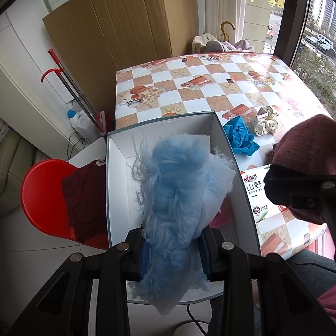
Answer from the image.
**Question:** How far does the camera sit from pixel (77,143)? Measure in centimetres. Roughly is fine. Number only.
**Answer:** 103

**Question:** Which object, the red stool located at (43,196) or the open white box located at (116,186), has more distance to the camera?
**Answer:** red stool

**Question:** How distant is pixel (191,120) from pixel (134,263)? Measure in centimetres. Roughly is fine. Number only.
**Answer:** 26

